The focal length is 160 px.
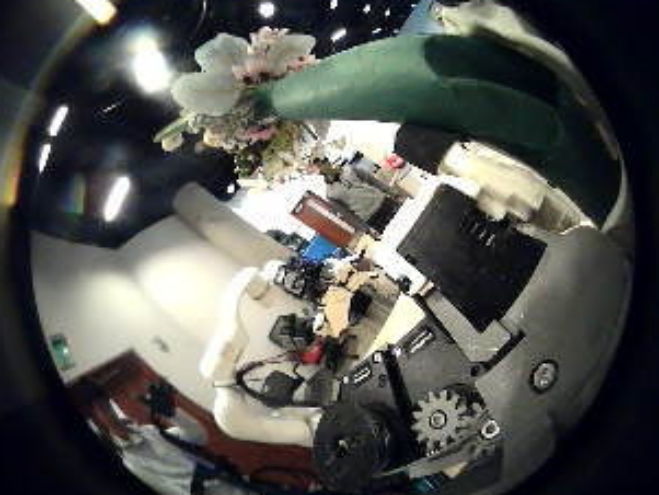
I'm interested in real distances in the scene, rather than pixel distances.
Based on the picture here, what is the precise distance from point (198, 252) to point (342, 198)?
2.37m

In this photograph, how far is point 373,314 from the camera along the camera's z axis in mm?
2075

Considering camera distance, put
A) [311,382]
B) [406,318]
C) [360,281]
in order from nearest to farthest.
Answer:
[360,281] < [406,318] < [311,382]

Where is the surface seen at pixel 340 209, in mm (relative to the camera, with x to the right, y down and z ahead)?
(111, -390, 1650)

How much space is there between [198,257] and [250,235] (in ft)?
3.07

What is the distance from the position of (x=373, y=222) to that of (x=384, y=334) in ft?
3.68

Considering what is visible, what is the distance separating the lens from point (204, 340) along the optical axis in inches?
56.58

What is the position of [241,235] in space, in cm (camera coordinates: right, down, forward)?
(-134.9, -18.0, 235.9)

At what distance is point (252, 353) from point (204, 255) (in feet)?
5.48

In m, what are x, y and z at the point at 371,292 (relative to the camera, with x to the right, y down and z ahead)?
(0.405, 0.440, 1.556)

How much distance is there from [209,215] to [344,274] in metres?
2.85

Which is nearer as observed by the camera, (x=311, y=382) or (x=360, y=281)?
(x=360, y=281)

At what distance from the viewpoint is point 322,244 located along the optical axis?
82.15 inches

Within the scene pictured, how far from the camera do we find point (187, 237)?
88.02 inches

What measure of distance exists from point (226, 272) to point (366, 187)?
232.3 centimetres

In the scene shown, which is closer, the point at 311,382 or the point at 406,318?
the point at 406,318

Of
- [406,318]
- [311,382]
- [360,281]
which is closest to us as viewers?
[360,281]

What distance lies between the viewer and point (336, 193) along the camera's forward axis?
157.2cm

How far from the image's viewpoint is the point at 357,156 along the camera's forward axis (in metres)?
4.04

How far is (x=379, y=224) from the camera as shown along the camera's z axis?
5.300ft

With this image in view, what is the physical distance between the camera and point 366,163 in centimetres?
398.0

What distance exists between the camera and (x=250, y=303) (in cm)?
219.0

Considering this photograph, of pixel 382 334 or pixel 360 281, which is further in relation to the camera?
pixel 382 334
